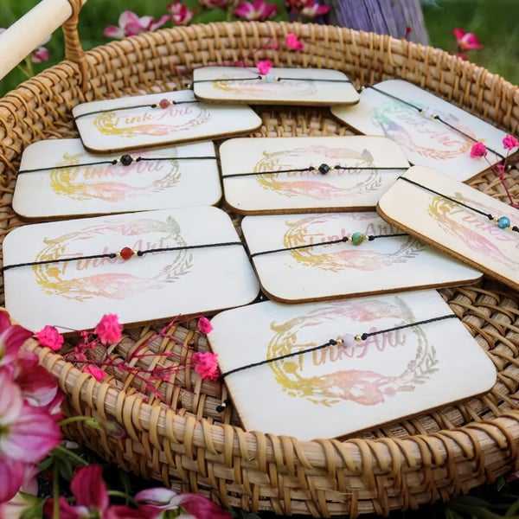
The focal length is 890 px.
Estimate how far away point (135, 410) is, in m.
0.254
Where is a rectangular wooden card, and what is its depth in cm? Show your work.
Pixel: (346, 366)
Edges: (221, 368), (486, 355)
Size in the image = sqrt((486 - 221)**2 + (368 - 355)**2) = 265 px
True size ~ 8.7 cm
Distance = focal length * true size / size in the image = 890 * 8.7 / 265 = 29.2 cm
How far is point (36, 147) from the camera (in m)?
0.359
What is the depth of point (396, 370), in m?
0.290
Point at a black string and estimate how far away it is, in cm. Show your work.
Pixel: (334, 343)
Edges: (220, 376), (455, 314)
Size in the image = sqrt((455 - 220)**2 + (376 - 314)**2) = 243 px
True size ~ 8.1 cm
Distance = focal length * true size / size in the image = 890 * 8.1 / 243 = 29.7 cm
